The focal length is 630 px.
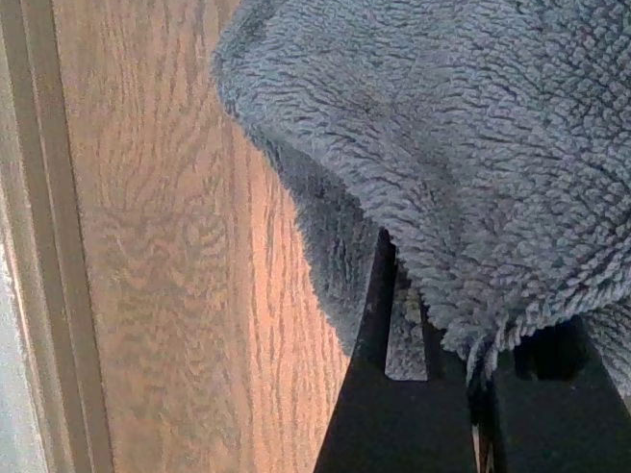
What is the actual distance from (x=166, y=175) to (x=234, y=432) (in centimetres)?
27.1

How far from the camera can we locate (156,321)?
58.0cm

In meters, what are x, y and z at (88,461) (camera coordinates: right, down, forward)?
(-0.214, 0.216, 0.636)

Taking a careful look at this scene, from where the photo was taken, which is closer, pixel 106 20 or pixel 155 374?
pixel 106 20

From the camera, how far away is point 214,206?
1.700 feet

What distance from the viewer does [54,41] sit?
1.547 ft

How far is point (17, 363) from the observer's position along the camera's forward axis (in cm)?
52.6

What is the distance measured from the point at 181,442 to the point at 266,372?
13.0 cm

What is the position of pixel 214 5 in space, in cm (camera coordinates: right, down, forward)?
(-6.9, -16.2, 44.6)

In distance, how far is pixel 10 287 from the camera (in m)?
0.50

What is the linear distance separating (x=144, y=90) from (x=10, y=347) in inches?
8.80

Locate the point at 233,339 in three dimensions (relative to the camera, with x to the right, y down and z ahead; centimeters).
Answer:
(-7.1, 9.2, 57.8)

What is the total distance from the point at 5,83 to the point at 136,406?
325 millimetres

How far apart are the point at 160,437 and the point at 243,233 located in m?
0.25

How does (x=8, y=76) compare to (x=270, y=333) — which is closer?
(x=8, y=76)

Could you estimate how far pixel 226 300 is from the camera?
560 mm

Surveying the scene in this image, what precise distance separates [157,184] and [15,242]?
0.11 meters

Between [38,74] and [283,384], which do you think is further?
[283,384]

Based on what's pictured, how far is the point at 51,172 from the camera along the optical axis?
50.0 cm

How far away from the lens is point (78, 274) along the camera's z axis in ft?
1.83

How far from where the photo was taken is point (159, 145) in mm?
500
